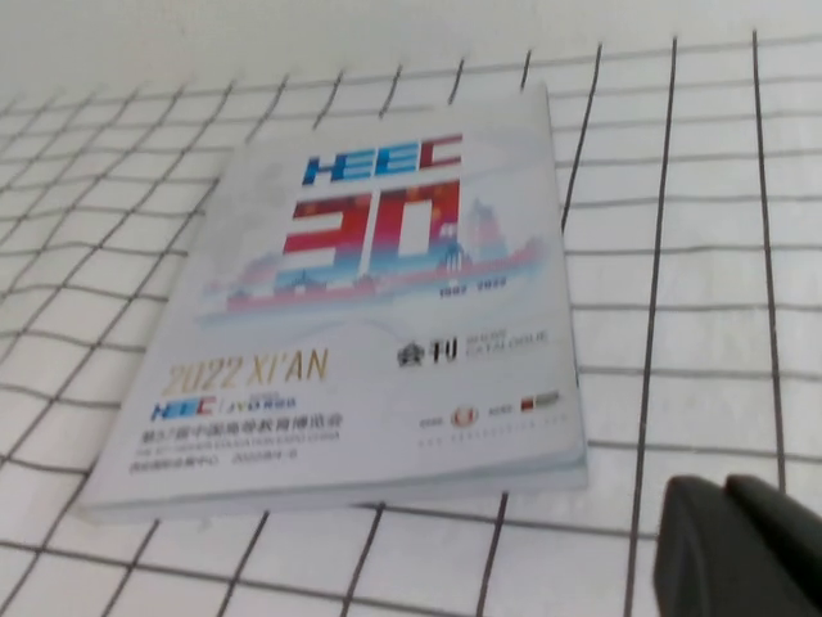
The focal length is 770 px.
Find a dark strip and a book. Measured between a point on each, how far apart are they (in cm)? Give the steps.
Dark strip: at (663, 174), depth ≈ 43.8 cm
Book: at (364, 341), depth ≈ 37.7 cm
Difference in the image plane ≈ 19.1 cm
Depth difference = 43.8 - 37.7 = 6.1 cm
Distance = √(difference in the image plane² + depth difference²) = √(19.1² + 6.1²) = 20.1 cm
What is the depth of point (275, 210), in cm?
48.2
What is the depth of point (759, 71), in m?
0.49
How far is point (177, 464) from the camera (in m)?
0.35
